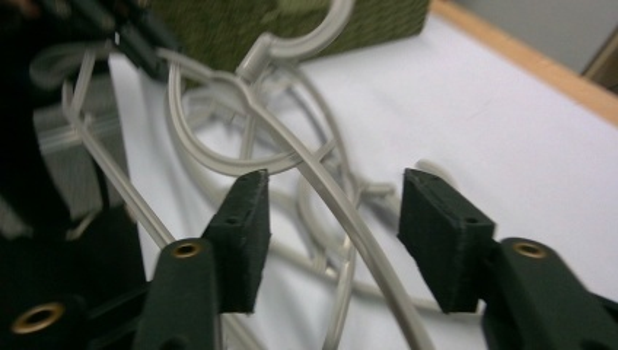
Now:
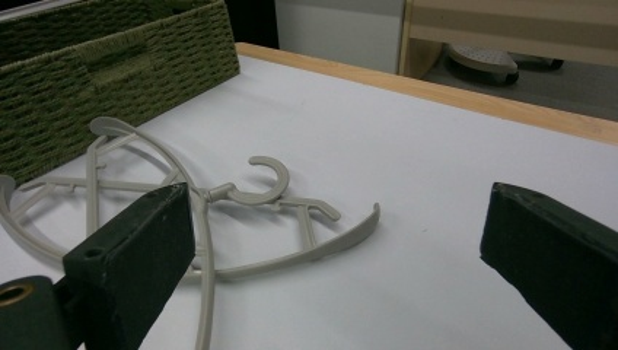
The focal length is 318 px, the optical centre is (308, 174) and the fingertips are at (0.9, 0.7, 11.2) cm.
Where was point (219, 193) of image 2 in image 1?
[377, 192]
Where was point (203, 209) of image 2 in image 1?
[355, 203]
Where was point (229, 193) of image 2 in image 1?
[387, 196]
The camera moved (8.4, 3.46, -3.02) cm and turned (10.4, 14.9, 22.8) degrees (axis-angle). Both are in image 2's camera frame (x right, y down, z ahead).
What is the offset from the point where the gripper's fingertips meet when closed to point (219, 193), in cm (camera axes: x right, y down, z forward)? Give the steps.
Match in image 1: (377, 192)
Lens distortion: small
With the camera's turn undone = (377, 192) rotated by (-10.4, -14.9, -22.8) degrees = (309, 237)
Parallax in x = 309 - 219 = 90 px
Pixels from centre = 309 - 308 = 1 px
Depth = (focal length * move right - pixels from centre * move ahead) / parallax = (318 * 8.4 - 1 * (-3.02)) / 90 = (2671.2 - (-3.02)) / 90 = 2674.22 / 90 = 29.7 cm
Right of the camera = (x - centre x) * depth / focal length = (219 - 308) * 29.7 / 318 = -8.3 cm
Down from the camera = (y - centre y) * depth / focal length = (193 - 174) * 29.7 / 318 = 1.8 cm
Offset = (right, down, depth) - fingertips = (-8.3, 1.8, 29.7) - (0.9, 0.7, 11.2) = (-9.2, 1.1, 18.5) cm
If I closed now, would that point be between the fingertips? no
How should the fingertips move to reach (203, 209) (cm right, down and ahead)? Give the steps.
Match in image 1: (355, 203)
Lens distortion: small
With the camera's turn undone = (355, 203) rotated by (-10.4, -14.9, -22.8) degrees = (293, 256)
Parallax in x = 293 - 203 = 90 px
Pixels from centre = 293 - 308 = -15 px
Depth = (focal length * move right - pixels from centre * move ahead) / parallax = (318 * 8.4 - (-15) * (-3.02)) / 90 = (2671.2 - 45.3) / 90 = 2625.9 / 90 = 29.2 cm
Right of the camera = (x - centre x) * depth / focal length = (203 - 308) * 29.2 / 318 = -9.6 cm
Down from the camera = (y - centre y) * depth / focal length = (209 - 174) * 29.2 / 318 = 3.2 cm
Offset = (right, down, depth) - fingertips = (-9.6, 3.2, 29.2) - (0.9, 0.7, 11.2) = (-10.5, 2.5, 18.0) cm
If I closed now, would that point be between the fingertips? no
